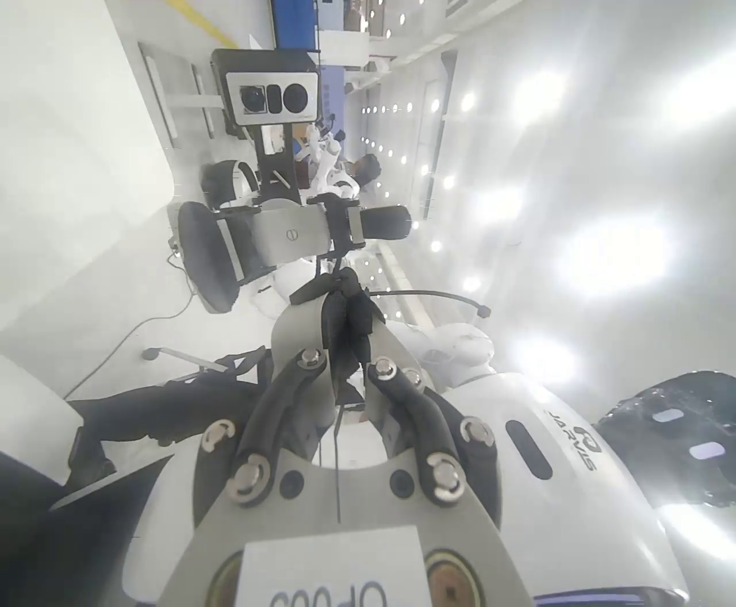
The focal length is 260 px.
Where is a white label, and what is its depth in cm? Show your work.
Location: (376, 568)
Opposite edges: (241, 566), (424, 566)
Apparent size = 424 - 241 = 183 px
Physical size ≈ 3.1 cm
Depth = focal length * physical size / apparent size = 260 * 3.1 / 183 = 4.4 cm
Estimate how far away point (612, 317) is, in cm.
291.0
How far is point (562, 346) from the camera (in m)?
3.513
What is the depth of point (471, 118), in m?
4.549
